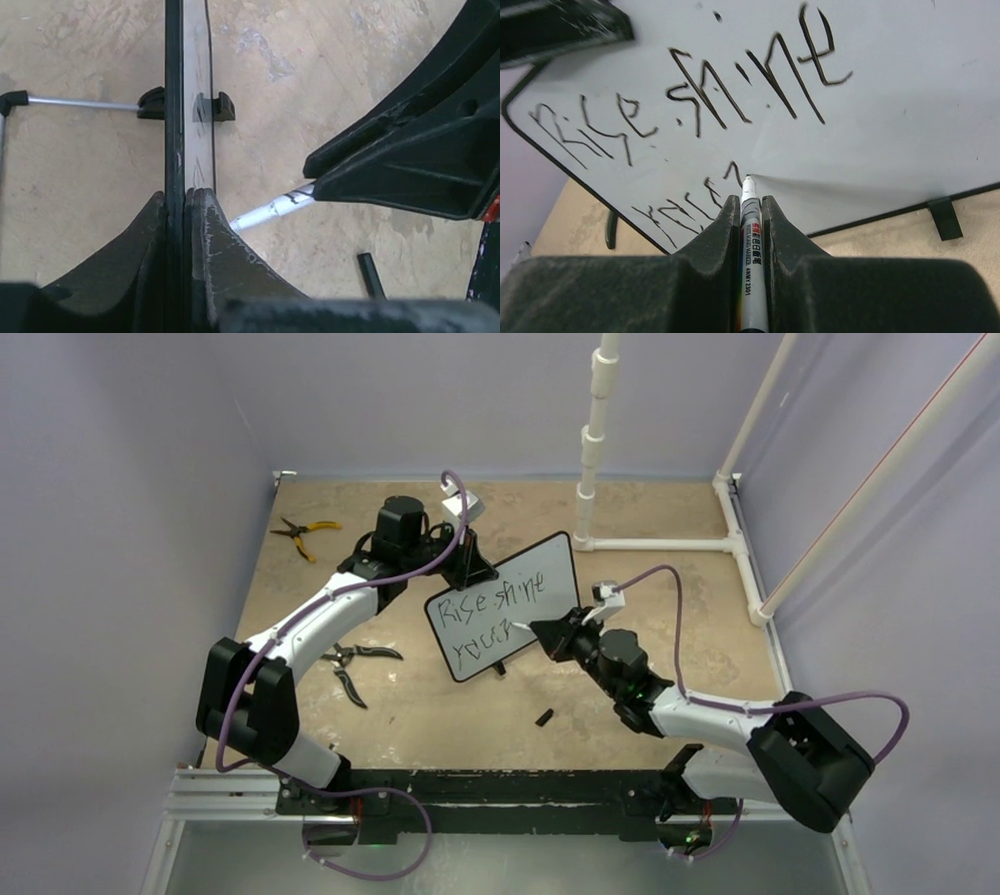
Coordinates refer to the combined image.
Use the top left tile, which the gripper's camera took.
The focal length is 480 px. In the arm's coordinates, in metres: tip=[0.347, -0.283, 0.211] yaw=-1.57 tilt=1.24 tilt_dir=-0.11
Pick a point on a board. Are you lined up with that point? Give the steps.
Board: pixel (175, 14)
Spot straight below the gripper: (107, 257)
Gap right in the image ≈ -0.010 m, after correcting for the viewing angle (in raw pixels, the point is right of the landing spot)
Gap up in the image ≈ 0.052 m
Image right, in the arm's axes = (cos(yaw), sin(yaw)) = (cos(-1.57), sin(-1.57)) = (0.001, -1.000)
Image up, in the arm's axes = (-sin(yaw), cos(yaw)) = (1.000, 0.001)
Move = gap right * image right + gap up * image up = -0.010 * (0.001, -1.000) + 0.052 * (1.000, 0.001) = (0.052, 0.010) m
Target = tip + move = (0.347, -0.283) + (0.052, 0.010) = (0.399, -0.273) m
Length of the move = sqrt(0.052^2 + 0.010^2) = 0.053 m
Lined up (within 0.02 m)? 0.053 >= 0.02, so no
